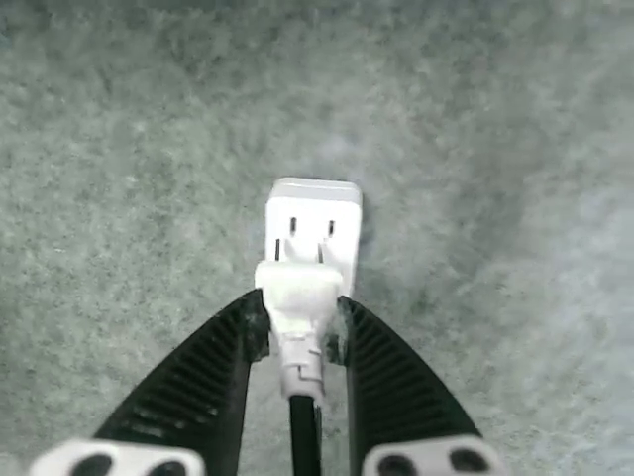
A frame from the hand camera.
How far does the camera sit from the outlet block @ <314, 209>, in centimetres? The outlet block @ <314, 209> sits about 13.8 cm away.
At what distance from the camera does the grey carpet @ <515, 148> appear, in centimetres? Somewhere near 15.8 cm.
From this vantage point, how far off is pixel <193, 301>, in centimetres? It's roughly 18.5 cm from the lens.
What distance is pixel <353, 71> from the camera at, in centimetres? It's about 14.6 cm away.
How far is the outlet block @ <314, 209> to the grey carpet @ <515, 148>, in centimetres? The distance is about 7.7 cm.
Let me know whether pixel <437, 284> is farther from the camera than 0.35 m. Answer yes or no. no
